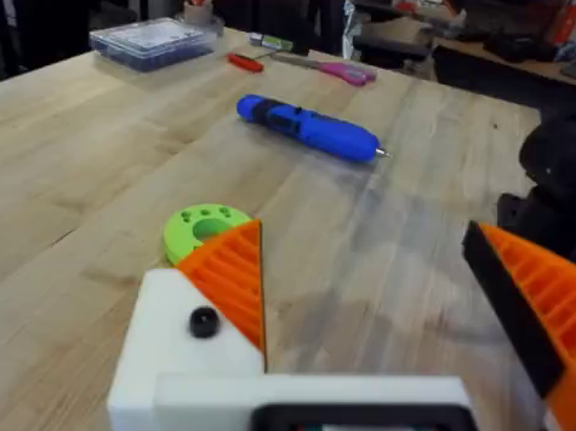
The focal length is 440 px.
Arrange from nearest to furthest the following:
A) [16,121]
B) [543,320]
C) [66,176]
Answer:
[543,320] < [66,176] < [16,121]

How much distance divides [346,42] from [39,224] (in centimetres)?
146.3

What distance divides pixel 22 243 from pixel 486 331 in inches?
16.33

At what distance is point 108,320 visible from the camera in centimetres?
33.2

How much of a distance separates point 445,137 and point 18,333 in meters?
0.633

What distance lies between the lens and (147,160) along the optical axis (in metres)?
0.519

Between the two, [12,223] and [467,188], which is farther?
[467,188]

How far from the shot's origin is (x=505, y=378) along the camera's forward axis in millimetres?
356

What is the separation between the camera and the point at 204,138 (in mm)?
584

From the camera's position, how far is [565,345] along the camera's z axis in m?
0.147

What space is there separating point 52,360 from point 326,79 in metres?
0.688

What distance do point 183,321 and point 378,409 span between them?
6.0 centimetres

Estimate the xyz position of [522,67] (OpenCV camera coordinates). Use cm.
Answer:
(91.3, -58.1, 179.5)

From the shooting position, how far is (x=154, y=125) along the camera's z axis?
59.0 centimetres

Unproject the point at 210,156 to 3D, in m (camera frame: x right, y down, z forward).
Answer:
(-0.098, -0.074, 0.549)

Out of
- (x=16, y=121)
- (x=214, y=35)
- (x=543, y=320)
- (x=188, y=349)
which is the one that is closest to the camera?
(x=188, y=349)

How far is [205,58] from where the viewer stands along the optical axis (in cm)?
82.6

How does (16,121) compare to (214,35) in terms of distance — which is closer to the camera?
(16,121)

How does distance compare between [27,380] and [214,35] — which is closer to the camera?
[27,380]

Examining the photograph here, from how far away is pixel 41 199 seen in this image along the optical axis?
1.413ft

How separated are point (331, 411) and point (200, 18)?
3.059 ft

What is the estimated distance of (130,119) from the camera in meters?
0.595

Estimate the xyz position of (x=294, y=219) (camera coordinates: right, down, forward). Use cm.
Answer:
(0.6, 0.5, 47.5)
